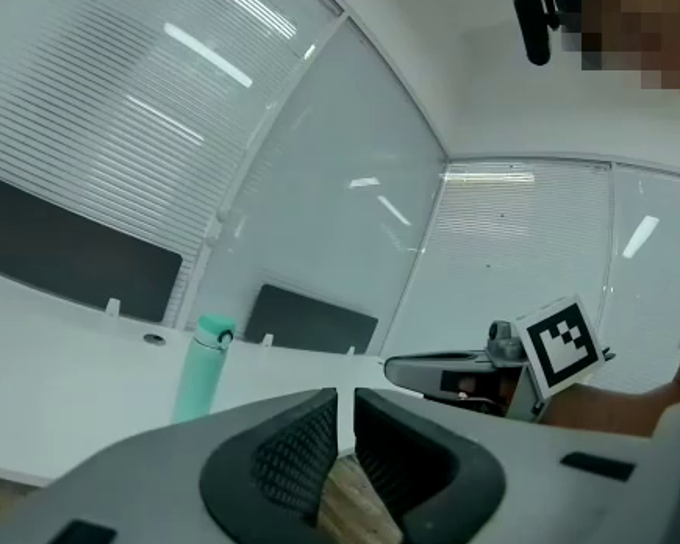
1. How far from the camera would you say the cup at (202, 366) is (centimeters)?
It's roughly 32.2cm from the lens.
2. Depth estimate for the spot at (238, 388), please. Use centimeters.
55.1cm.
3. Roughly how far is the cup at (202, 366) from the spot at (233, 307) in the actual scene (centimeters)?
About 56.3cm.
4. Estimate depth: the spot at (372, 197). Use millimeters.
It's roughly 1233mm from the lens.
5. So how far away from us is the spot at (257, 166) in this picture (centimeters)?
I'd estimate 80.7cm.
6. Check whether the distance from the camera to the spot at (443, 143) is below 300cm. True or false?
true
